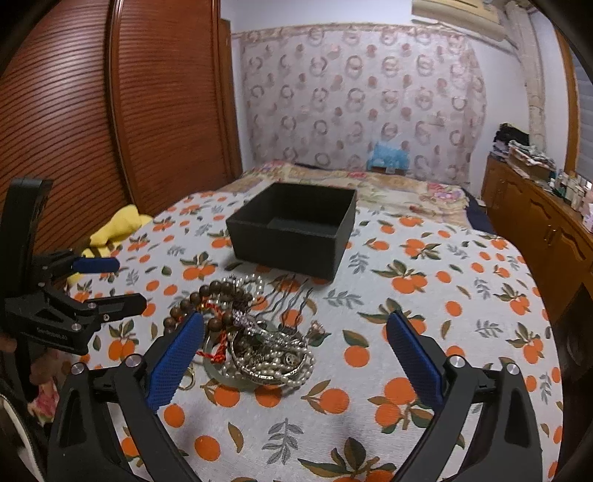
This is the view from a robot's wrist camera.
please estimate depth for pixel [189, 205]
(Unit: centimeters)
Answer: 44.3
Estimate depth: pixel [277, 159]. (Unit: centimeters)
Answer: 222.1
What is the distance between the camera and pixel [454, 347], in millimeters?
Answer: 156
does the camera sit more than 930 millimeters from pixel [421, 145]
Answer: yes
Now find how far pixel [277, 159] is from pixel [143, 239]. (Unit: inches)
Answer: 82.2
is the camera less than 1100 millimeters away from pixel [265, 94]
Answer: no
